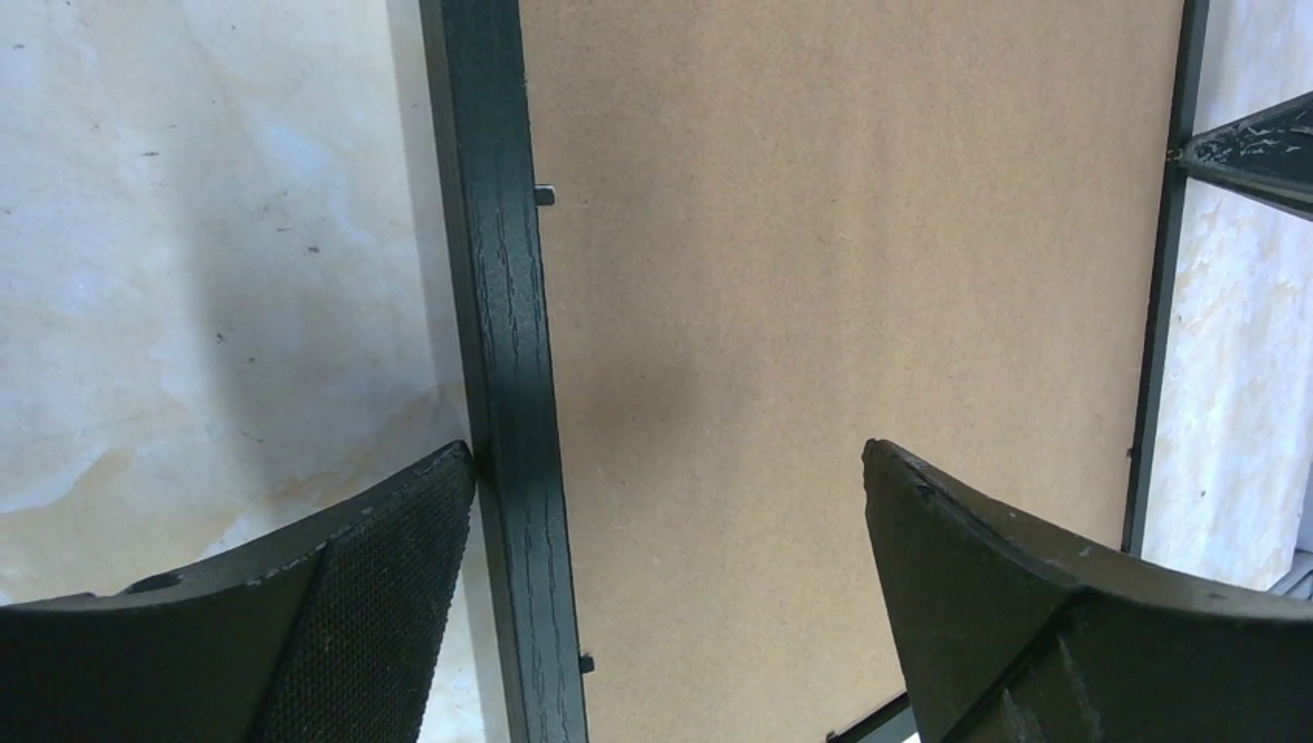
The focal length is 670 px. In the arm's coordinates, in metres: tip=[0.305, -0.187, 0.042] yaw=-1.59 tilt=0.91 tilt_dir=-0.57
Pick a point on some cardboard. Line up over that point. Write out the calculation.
Cardboard: at (855, 177)
Spot straight below the gripper: (615, 438)
Error right in the image: about 0.082 m
Error up in the image: about 0.071 m
Image right, in the arm's axes = (cos(yaw), sin(yaw)) = (cos(-1.59), sin(-1.59)) = (-0.019, -1.000)
Image up, in the arm's axes = (-sin(yaw), cos(yaw)) = (1.000, -0.019)
Move = error right * image right + error up * image up = 0.082 * (-0.019, -1.000) + 0.071 * (1.000, -0.019) = (0.069, -0.083) m
Target = tip + move = (0.305, -0.187) + (0.069, -0.083) = (0.374, -0.270) m
Length of the move = sqrt(0.069^2 + (-0.083)^2) = 0.108 m
Lined up before the move (within 0.02 m)? 0.108 >= 0.02, so no
